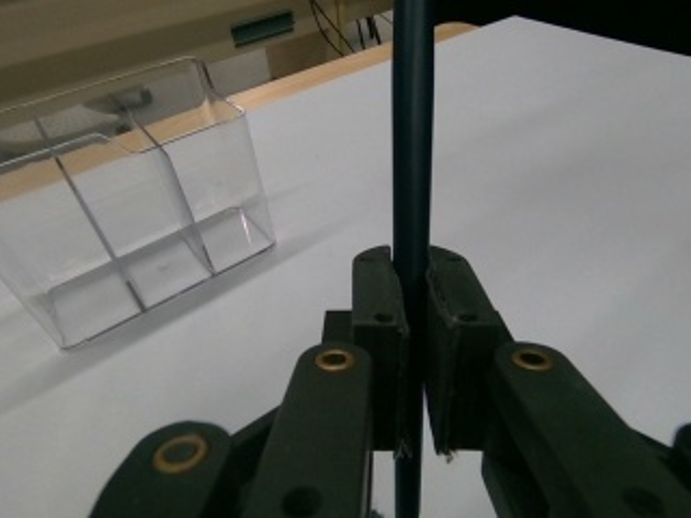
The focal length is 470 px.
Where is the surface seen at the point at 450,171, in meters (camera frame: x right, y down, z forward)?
(0.074, -0.062, 0.330)

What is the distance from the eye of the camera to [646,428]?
180mm

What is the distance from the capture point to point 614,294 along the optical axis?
0.23 metres

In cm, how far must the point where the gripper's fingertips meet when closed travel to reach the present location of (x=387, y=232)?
17.6

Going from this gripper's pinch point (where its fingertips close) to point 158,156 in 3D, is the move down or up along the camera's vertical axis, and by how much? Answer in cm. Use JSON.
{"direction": "up", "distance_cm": 5.4}

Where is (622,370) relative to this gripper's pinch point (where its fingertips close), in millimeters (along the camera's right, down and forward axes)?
(108, 41, 86)

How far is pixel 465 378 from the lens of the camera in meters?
0.07

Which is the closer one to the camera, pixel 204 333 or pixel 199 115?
pixel 204 333

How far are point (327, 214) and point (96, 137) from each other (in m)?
0.14

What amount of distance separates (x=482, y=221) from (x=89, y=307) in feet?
0.73

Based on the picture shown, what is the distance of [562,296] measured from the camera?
0.770 feet

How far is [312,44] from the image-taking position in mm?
1701

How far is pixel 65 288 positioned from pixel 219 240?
76 millimetres

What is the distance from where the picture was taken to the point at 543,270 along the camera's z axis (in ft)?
0.82

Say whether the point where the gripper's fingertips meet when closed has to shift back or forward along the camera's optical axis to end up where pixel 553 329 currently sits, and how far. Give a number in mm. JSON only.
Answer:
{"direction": "forward", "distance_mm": 107}

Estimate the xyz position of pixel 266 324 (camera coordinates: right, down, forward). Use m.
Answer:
(-0.040, 0.034, 0.242)

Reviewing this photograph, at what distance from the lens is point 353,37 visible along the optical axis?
1.72 metres

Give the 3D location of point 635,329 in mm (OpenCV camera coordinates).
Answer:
(137, 33, 215)

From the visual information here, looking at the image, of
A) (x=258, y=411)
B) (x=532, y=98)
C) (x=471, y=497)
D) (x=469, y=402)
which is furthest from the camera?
(x=532, y=98)

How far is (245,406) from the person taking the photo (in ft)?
0.68

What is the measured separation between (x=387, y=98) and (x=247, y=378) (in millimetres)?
308

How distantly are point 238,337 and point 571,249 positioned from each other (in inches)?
7.37

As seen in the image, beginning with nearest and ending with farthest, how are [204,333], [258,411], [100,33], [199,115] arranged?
[258,411] < [204,333] < [199,115] < [100,33]

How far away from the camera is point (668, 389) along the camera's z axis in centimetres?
19.1

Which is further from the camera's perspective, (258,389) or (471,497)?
(258,389)

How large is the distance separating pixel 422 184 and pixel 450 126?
1.057 feet

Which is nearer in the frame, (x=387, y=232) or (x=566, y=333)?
(x=566, y=333)
